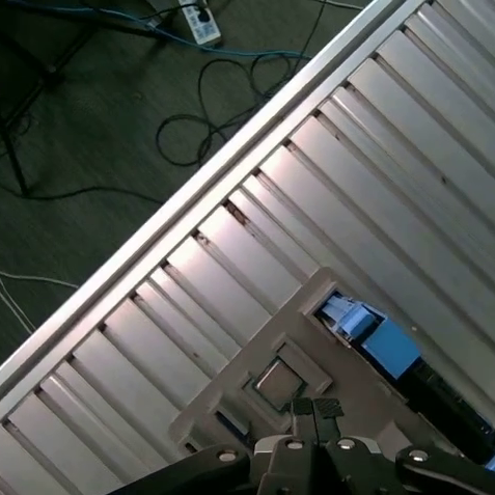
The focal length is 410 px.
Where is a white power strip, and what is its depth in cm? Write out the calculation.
Pixel: (205, 31)
Endpoints: (191, 29), (214, 19)
Span in the image = √((214 − 191)² + (29 − 19)²) = 25 px
True span ≈ 7.3 cm
Distance from the camera = focal length × true span ÷ span in the image = 410 × 7.3 ÷ 25 = 119.7 cm
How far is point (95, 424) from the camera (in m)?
0.37
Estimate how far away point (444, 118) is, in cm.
39.0
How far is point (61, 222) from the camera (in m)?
1.16
